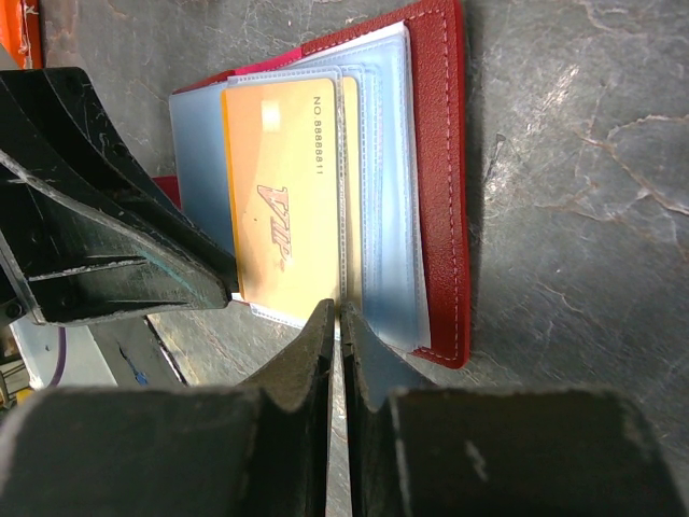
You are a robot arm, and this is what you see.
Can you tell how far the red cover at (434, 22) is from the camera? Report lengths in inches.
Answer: Around 4.2 inches.
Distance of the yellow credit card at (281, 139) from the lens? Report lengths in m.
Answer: Around 0.147 meters.
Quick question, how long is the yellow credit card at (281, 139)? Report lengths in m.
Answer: Around 0.087 meters.
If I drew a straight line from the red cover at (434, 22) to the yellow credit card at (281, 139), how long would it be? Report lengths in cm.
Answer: Around 6.3 centimeters.
